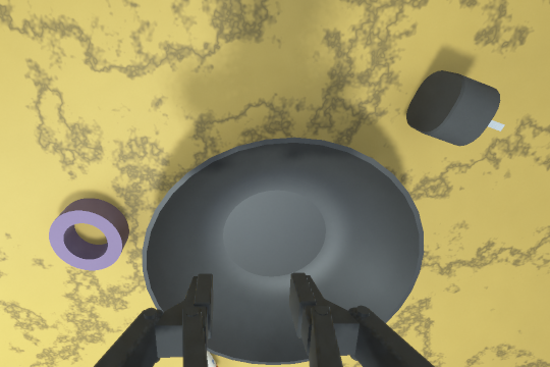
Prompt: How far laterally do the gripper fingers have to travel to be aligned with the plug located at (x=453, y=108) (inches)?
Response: 4.4 inches to the right

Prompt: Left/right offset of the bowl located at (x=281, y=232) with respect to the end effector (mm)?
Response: 31 millimeters to the right

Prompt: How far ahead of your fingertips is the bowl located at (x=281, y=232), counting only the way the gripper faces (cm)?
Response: 10.7 centimeters

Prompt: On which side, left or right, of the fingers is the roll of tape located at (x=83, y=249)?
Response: left

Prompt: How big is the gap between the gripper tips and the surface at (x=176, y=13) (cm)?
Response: 16.2 centimeters

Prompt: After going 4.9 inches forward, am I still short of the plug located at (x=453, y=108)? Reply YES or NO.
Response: NO

